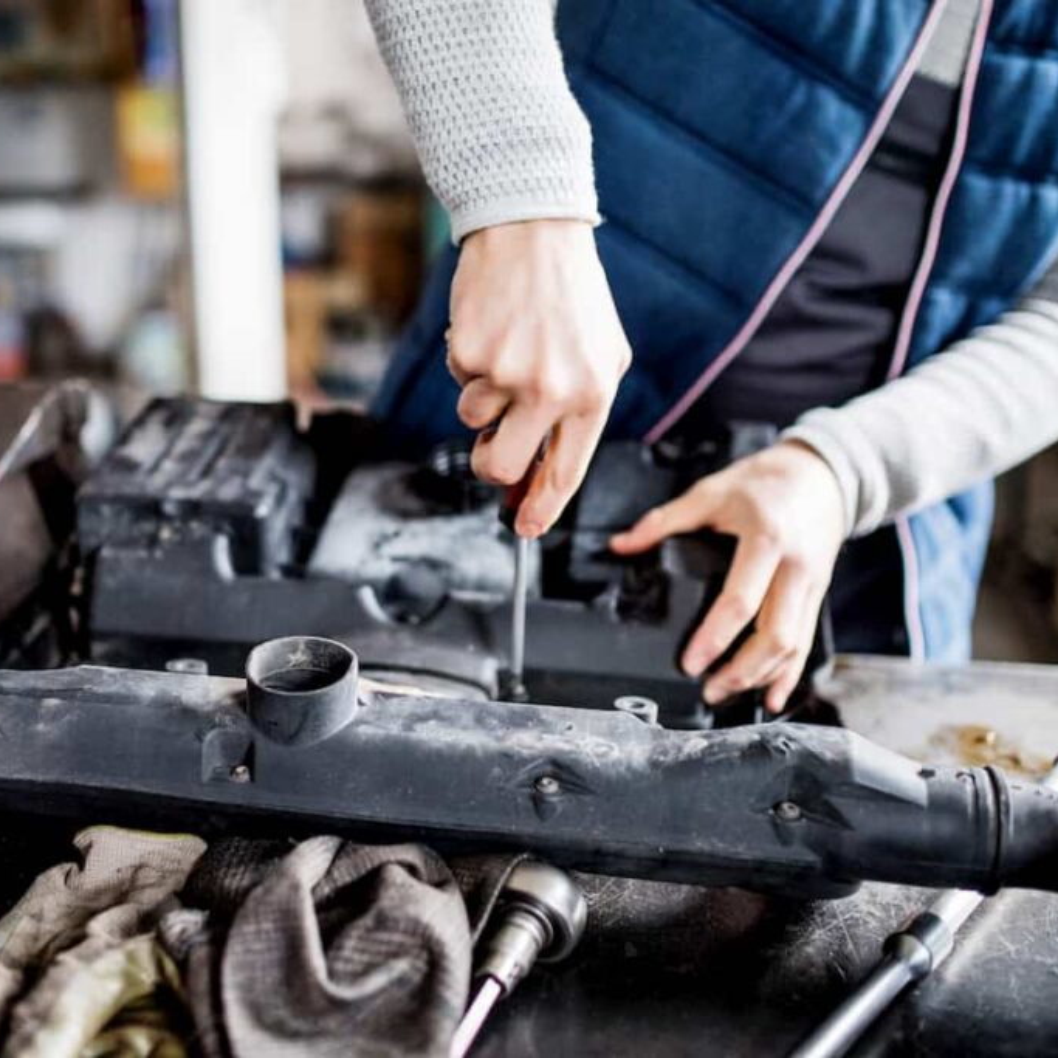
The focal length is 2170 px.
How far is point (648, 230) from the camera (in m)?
1.299
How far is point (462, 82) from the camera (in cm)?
104.2
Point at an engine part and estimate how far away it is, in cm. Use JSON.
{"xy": [389, 558], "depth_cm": 119.1}
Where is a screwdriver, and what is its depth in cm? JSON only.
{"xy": [521, 587], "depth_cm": 112.7}
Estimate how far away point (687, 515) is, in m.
1.178
